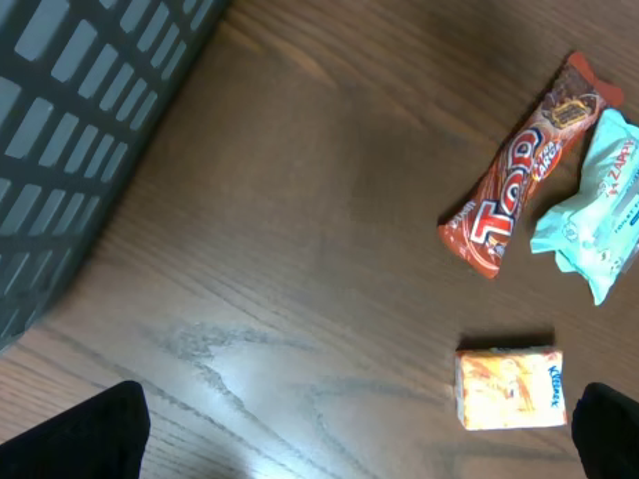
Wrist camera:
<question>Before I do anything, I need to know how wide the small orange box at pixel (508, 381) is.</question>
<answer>Roughly 7.1 centimeters</answer>
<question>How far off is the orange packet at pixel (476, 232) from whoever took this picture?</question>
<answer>Roughly 31.4 centimeters</answer>
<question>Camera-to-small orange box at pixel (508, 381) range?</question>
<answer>Roughly 30.8 centimeters</answer>
